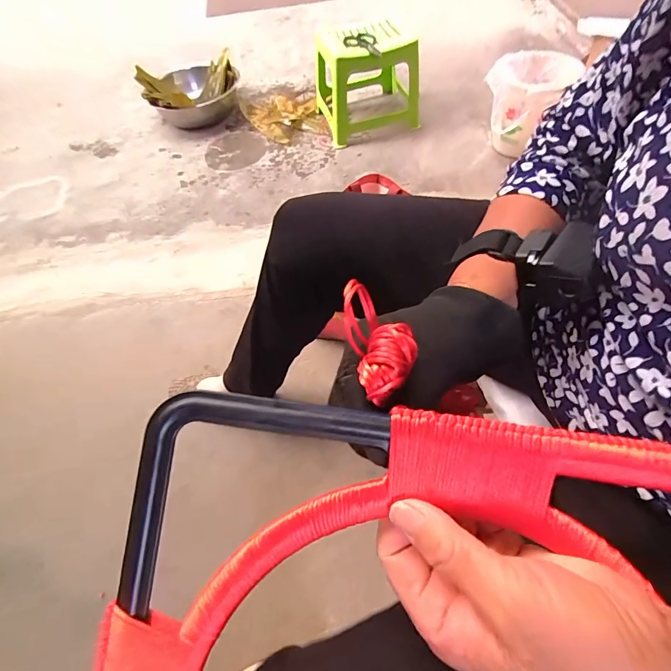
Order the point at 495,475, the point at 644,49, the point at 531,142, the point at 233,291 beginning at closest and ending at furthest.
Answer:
the point at 495,475
the point at 644,49
the point at 531,142
the point at 233,291

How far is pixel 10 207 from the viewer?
4.391 ft

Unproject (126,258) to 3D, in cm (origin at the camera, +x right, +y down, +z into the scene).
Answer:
(-63.7, -23.5, 115.6)

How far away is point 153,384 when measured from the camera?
2.763ft

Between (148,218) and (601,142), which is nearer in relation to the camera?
(601,142)

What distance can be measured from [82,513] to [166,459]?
70.8cm

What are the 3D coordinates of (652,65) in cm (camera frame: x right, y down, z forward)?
(19.4, -16.5, 23.2)

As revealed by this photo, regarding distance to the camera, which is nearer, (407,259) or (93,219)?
(407,259)

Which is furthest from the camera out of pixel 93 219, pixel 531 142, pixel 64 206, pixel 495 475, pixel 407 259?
pixel 64 206

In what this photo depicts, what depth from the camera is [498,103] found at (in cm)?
112.9

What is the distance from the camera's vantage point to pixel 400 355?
0.194 m

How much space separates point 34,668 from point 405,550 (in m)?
0.757

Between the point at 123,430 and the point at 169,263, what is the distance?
1.680 feet

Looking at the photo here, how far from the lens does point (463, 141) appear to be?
131.2 cm

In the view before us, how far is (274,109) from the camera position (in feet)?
4.777

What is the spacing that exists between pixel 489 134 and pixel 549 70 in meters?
0.225

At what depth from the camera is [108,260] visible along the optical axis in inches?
45.58

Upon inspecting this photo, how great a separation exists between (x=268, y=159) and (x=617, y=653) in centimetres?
144.4

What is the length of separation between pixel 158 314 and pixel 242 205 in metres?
0.459

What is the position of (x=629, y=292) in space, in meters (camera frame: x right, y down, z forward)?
(0.176, -0.026, 0.227)

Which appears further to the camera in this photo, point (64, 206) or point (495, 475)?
point (64, 206)

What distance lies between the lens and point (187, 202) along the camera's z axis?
126.2cm

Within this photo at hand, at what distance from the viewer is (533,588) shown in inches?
5.90
